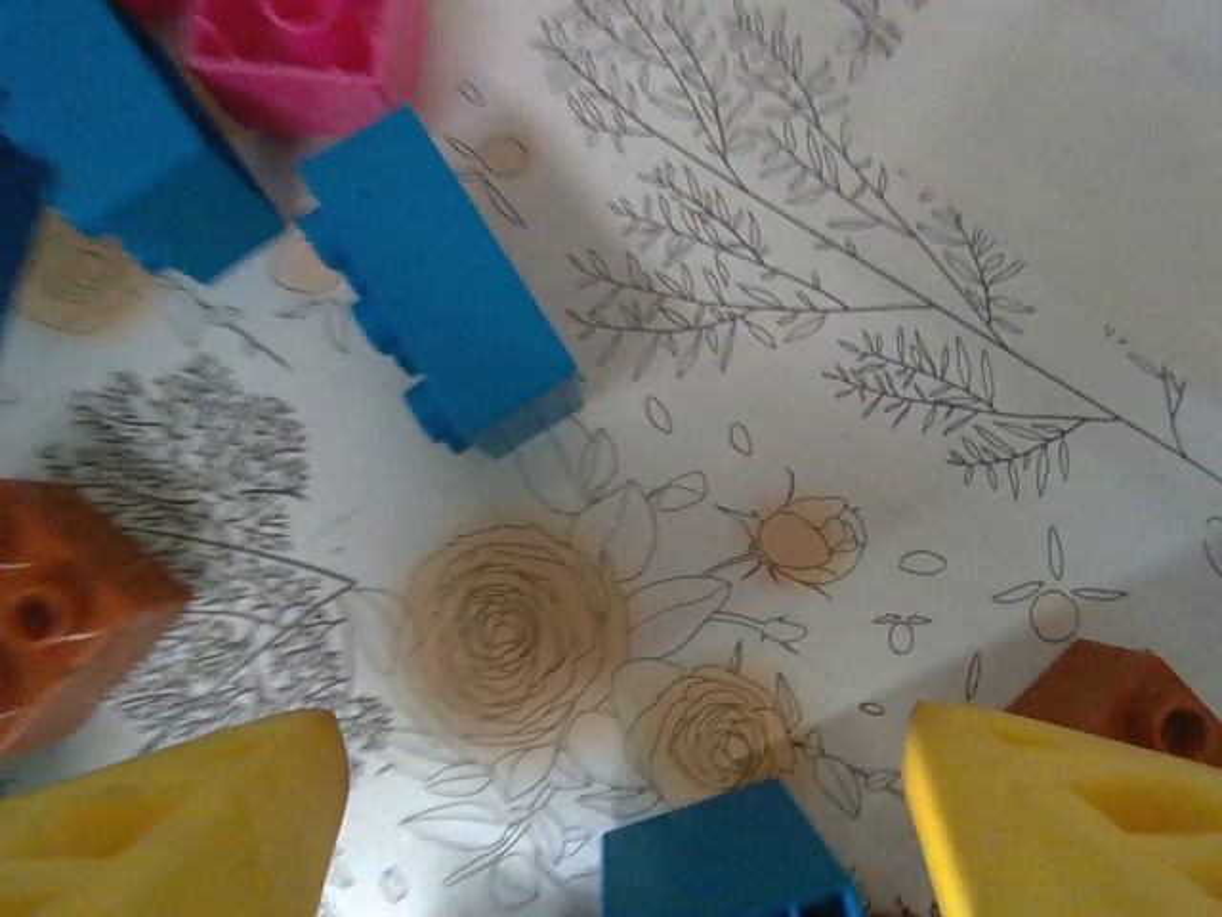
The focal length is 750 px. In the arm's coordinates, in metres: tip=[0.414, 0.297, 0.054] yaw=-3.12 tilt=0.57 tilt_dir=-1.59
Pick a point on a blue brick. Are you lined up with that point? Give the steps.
Blue brick: at (726, 854)
Where the gripper would land: (617, 689)
Offset right in the image ≈ 0.015 m
Offset up in the image ≈ -0.019 m
Image right, in the arm's axes = (cos(yaw), sin(yaw)) = (cos(-3.12), sin(-3.12)) = (-1.000, -0.022)
Image up, in the arm's axes = (-sin(yaw), cos(yaw)) = (0.022, -1.000)
Move = offset right × image right + offset up × image up = 0.015 × (-1.000, -0.022) + (-0.019) × (0.022, -1.000) = (-0.015, 0.019) m
Target = tip + move = (0.414, 0.297) + (-0.015, 0.019) = (0.399, 0.316) m
Length of the move = √((-0.015)² + 0.019²) = 0.024 m
Lined up (within 0.02 m)? 0.024 ≥ 0.02, so no
